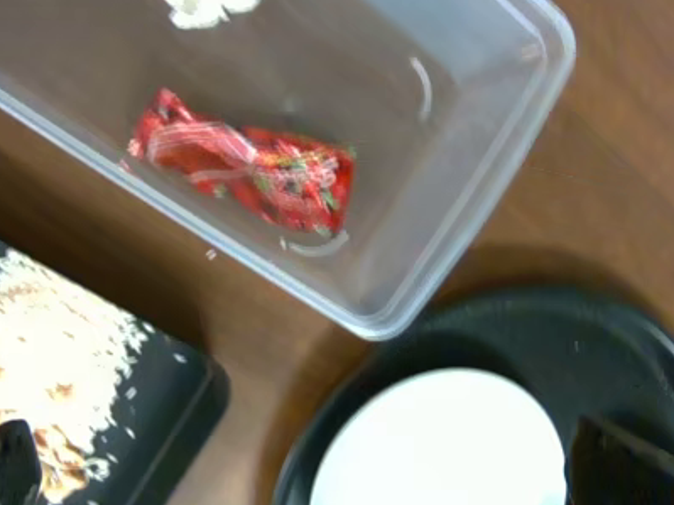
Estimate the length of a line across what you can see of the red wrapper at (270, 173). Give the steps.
True size ≈ 13.2 cm
Edge pixels: (136, 128), (347, 199)
Size in the image = √((347 - 136)² + (199 - 128)²) = 223 px
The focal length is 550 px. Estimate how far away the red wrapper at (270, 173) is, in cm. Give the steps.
Depth = focal length · true size / size in the image = 550 · 13.2 / 223 = 32.6 cm
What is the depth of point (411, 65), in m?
0.356
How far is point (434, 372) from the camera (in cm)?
37.5
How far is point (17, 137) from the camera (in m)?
0.312
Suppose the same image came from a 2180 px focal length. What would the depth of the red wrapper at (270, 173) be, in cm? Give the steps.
Depth = focal length · true size / size in the image = 2180 · 13.2 / 223 = 129.0 cm
